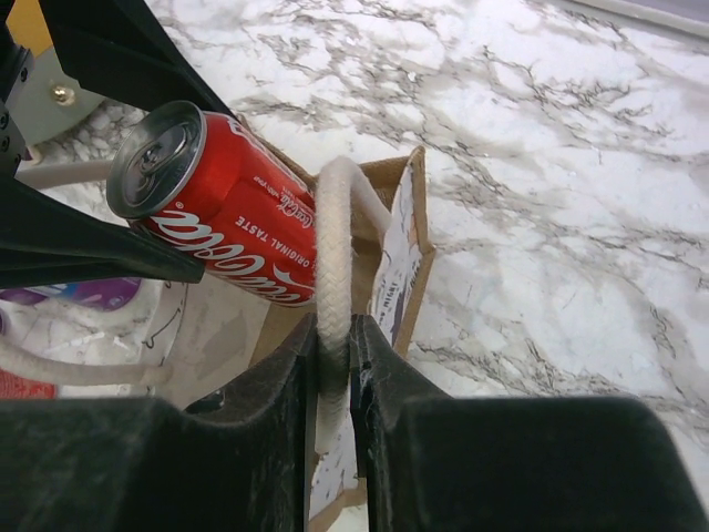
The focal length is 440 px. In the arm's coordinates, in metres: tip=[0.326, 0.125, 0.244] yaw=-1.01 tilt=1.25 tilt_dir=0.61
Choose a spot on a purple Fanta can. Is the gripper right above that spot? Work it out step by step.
Purple Fanta can: at (109, 294)
Going straight down, the gripper lands at: (336, 321)
Gap right in the picture ≈ -0.242 m
Gap up in the picture ≈ 0.083 m
Picture right, in the arm's axes = (cos(yaw), sin(yaw)) = (cos(-1.01), sin(-1.01)) = (0.532, -0.847)
Picture up, in the arm's axes = (-sin(yaw), cos(yaw)) = (0.847, 0.532)
Move = gap right * picture right + gap up * picture up = -0.242 * (0.532, -0.847) + 0.083 * (0.847, 0.532) = (-0.058, 0.249) m
Target = tip + move = (0.326, 0.125) + (-0.058, 0.249) = (0.268, 0.374) m
Distance to move = sqrt((-0.058)^2 + 0.249^2) = 0.256 m
Lined up (within 0.02 m)? 0.256 >= 0.02, so no
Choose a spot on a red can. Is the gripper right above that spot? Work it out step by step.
Red can: at (193, 180)
Going straight down, the gripper lands at: (336, 321)
Gap right in the picture ≈ -0.051 m
Gap up in the picture ≈ 0.052 m
Picture right, in the arm's axes = (cos(yaw), sin(yaw)) = (cos(-1.01), sin(-1.01)) = (0.532, -0.847)
Picture up, in the arm's axes = (-sin(yaw), cos(yaw)) = (0.847, 0.532)
Move = gap right * picture right + gap up * picture up = -0.051 * (0.532, -0.847) + 0.052 * (0.847, 0.532) = (0.017, 0.071) m
Target = tip + move = (0.326, 0.125) + (0.017, 0.071) = (0.343, 0.196) m
Distance to move = sqrt(0.017^2 + 0.071^2) = 0.073 m
Lined up (within 0.02 m)? 0.073 >= 0.02, so no
